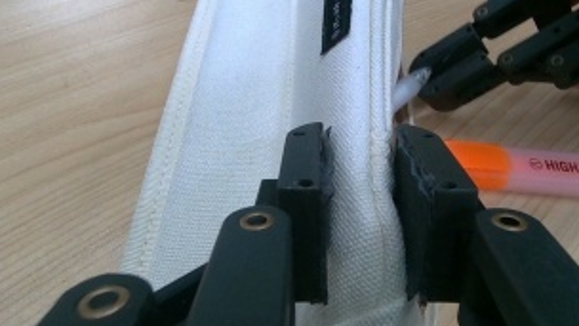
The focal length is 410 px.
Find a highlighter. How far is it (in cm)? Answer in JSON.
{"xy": [511, 170], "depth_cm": 21.0}
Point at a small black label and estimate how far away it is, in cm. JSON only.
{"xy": [338, 25], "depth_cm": 15.8}
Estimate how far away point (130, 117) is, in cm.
19.7
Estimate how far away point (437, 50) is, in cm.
22.2
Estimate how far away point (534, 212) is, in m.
0.21
